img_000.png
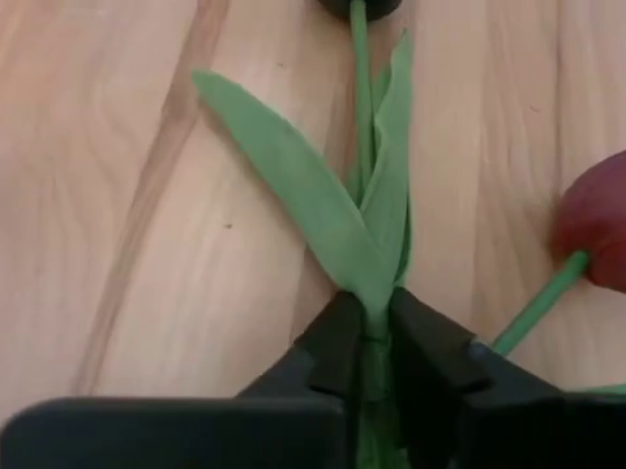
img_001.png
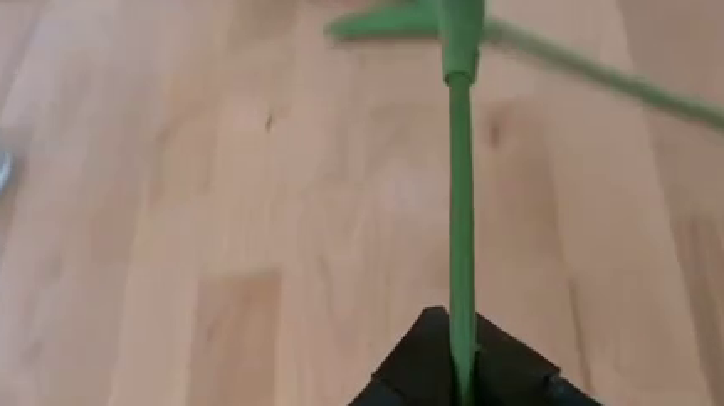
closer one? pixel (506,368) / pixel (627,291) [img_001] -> Pixel (506,368)
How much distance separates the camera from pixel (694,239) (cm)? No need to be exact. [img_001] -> About 22 centimetres
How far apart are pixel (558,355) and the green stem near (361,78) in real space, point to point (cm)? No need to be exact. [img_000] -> About 9 centimetres
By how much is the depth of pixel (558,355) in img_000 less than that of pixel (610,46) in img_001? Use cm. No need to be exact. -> 17 centimetres
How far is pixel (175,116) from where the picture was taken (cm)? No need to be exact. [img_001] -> About 35 centimetres
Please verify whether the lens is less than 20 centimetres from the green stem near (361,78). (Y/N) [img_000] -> Y
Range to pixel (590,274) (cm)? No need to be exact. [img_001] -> About 23 centimetres
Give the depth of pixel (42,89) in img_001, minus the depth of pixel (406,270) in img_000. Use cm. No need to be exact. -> 30 centimetres
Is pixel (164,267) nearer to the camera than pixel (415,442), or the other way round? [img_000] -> Pixel (415,442)
